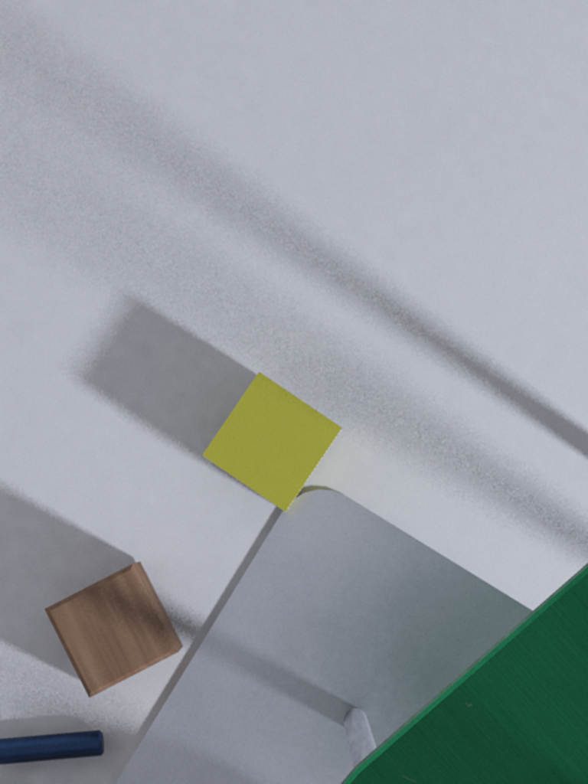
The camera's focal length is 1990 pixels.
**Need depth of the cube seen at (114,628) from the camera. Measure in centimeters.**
64.3 cm

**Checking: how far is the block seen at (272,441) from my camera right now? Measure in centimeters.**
65.3 cm

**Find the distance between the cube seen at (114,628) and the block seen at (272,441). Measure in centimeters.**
7.9 cm

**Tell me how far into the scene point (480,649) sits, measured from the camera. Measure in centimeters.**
67.3 cm

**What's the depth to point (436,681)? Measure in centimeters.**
67.2 cm

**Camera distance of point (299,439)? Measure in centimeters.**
65.3 cm

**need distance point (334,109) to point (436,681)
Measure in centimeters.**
19.8 cm

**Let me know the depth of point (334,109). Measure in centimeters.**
68.6 cm

